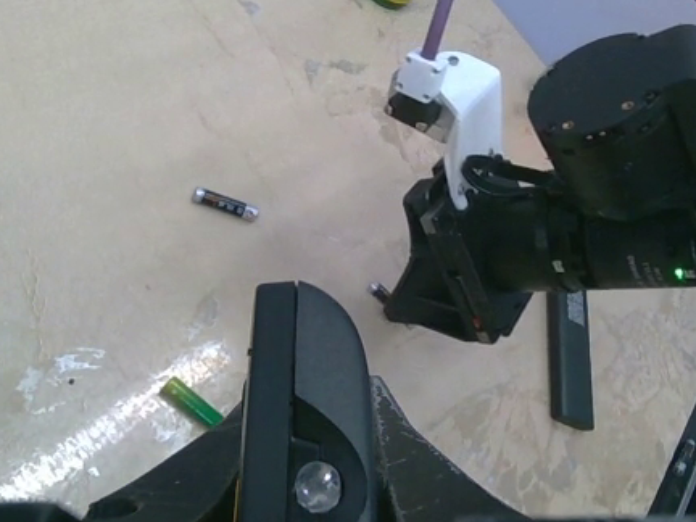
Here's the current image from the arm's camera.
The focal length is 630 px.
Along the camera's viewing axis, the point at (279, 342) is 69 mm out.
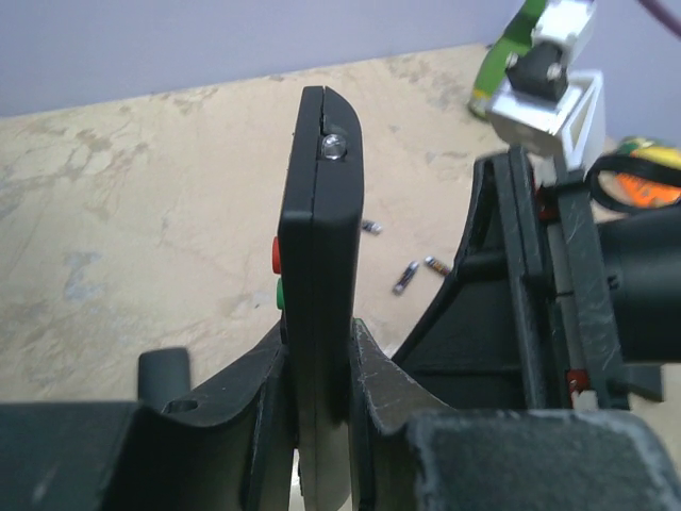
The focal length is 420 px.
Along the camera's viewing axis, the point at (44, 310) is 347 mm out.
